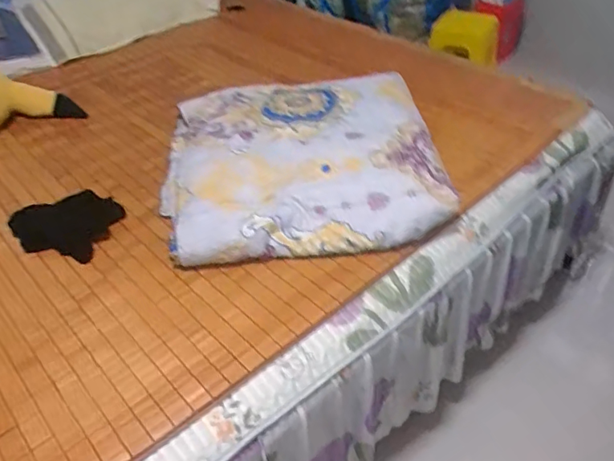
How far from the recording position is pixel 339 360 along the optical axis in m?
0.908

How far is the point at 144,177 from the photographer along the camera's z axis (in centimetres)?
134.5

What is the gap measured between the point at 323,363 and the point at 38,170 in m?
0.944

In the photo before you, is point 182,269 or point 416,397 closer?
point 182,269

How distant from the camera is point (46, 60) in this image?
1792 millimetres

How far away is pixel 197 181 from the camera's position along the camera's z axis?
3.647ft

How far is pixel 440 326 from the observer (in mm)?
1066

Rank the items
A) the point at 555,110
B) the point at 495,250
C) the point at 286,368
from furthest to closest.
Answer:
1. the point at 555,110
2. the point at 495,250
3. the point at 286,368

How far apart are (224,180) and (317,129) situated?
0.962ft

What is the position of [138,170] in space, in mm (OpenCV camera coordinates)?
(-433, -154, 1341)

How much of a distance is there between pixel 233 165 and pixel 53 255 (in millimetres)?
422

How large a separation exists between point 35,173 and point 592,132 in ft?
4.777

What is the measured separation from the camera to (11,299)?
98.2 cm

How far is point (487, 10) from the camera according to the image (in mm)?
2593

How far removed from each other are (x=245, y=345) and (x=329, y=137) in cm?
53.7

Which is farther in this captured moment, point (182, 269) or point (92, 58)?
point (92, 58)

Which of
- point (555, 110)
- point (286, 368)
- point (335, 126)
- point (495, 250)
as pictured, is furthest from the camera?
point (555, 110)

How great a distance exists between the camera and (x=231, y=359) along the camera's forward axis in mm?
872

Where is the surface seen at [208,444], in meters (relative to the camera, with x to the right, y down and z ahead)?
(-0.148, 0.322, 0.784)

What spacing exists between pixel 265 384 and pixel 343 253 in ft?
1.000

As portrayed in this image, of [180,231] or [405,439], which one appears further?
[405,439]

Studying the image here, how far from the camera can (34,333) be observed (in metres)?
0.938

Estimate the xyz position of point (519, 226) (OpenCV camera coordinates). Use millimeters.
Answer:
(474, -8, 1156)
